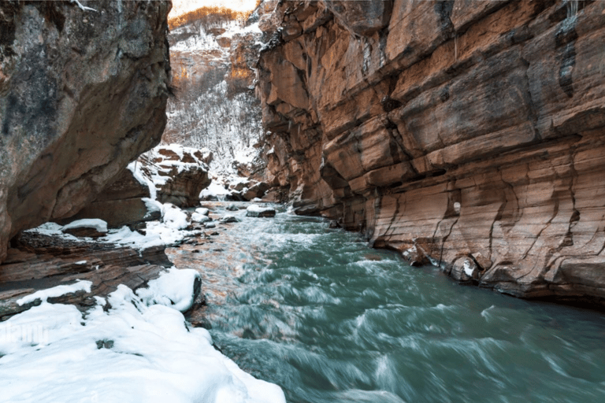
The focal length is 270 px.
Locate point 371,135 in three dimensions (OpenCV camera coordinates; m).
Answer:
(2.56, -2.45, 10.04)

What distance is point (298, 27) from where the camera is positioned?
16109 mm

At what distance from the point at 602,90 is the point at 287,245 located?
32.6ft

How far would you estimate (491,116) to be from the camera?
6.27 m

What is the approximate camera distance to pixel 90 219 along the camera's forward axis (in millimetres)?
8070

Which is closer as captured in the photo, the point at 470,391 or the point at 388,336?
the point at 470,391

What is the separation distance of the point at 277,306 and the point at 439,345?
3161 millimetres

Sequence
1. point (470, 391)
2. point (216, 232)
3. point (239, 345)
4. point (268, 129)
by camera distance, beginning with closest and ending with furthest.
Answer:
point (470, 391), point (239, 345), point (216, 232), point (268, 129)

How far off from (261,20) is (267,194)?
67.4 ft

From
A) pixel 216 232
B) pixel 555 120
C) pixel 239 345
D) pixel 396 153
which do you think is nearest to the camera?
pixel 239 345

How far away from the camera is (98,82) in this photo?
15.7ft

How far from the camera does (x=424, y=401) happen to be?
3402 millimetres

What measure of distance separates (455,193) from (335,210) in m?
10.7

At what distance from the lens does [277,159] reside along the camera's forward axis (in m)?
29.9

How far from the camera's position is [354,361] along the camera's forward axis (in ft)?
13.4

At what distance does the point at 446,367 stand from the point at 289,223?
45.4ft

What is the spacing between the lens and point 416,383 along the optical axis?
3.68 m

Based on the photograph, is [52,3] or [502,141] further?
[502,141]

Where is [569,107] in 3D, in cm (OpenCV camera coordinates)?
(506, -178, 511)

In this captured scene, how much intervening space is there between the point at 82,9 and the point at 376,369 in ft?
24.0

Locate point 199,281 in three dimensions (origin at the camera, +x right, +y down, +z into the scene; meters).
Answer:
(-2.27, 1.77, 5.96)

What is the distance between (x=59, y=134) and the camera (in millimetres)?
4207

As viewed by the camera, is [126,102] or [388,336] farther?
[126,102]
